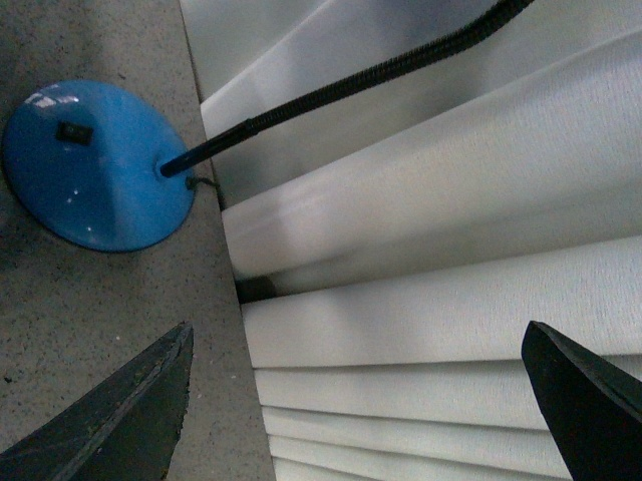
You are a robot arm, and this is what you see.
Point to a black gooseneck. (381, 65)
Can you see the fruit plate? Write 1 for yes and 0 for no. 0
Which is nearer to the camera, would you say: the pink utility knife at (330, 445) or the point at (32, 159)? No pink utility knife in this image.
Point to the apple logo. Can't see any apple logo.
